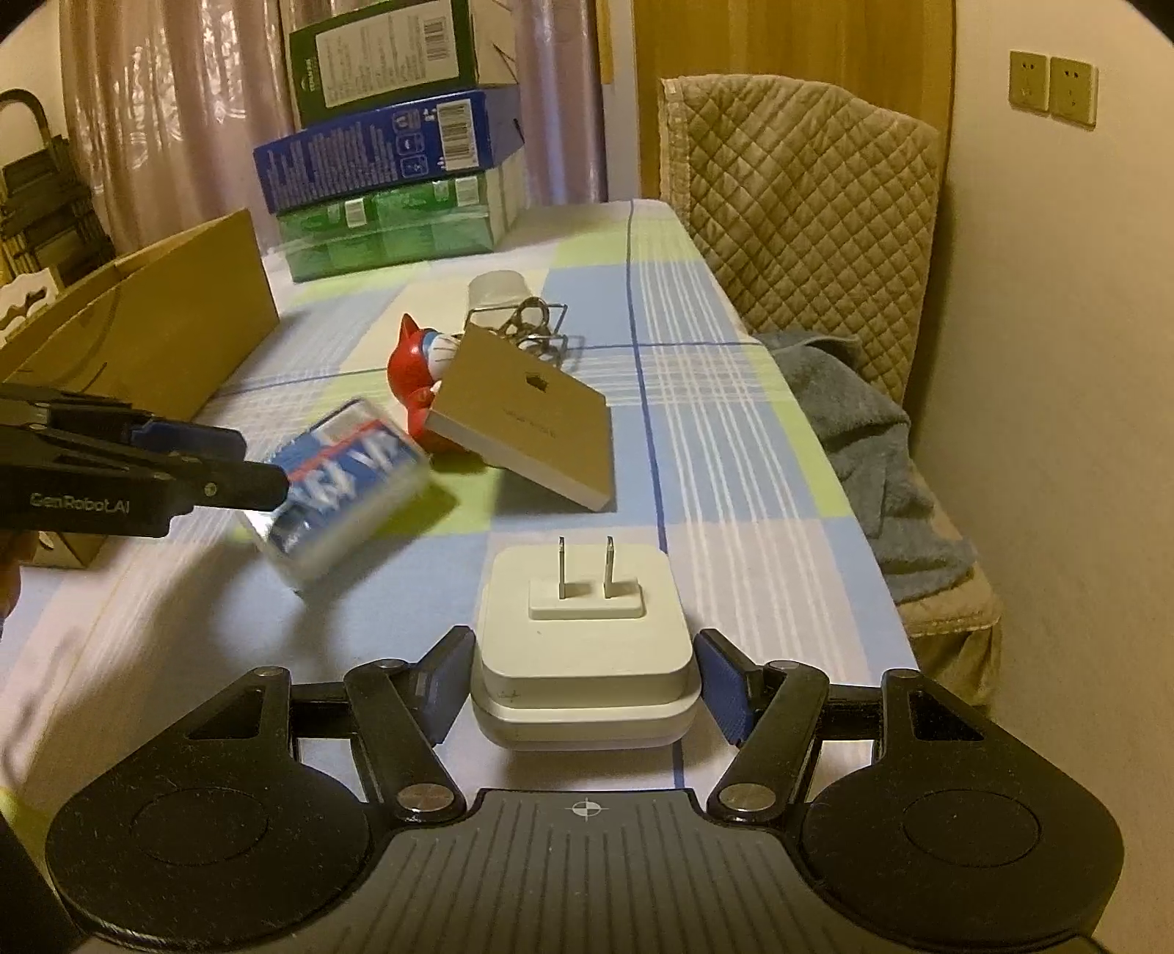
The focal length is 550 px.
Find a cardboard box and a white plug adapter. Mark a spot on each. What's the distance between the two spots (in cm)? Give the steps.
Cardboard box: at (458, 133), depth ~ 45.4 cm
White plug adapter: at (585, 647), depth ~ 12.4 cm
Offset across the image ~ 43.1 cm
Depth offset = 45.4 - 12.4 = 33.0 cm
Straight-line distance = sqrt(offset across the image**2 + depth offset**2) = sqrt(43.1**2 + 33.0**2) = 54.3 cm
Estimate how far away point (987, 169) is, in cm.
51.7
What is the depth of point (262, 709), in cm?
7.0
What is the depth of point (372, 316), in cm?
45.6
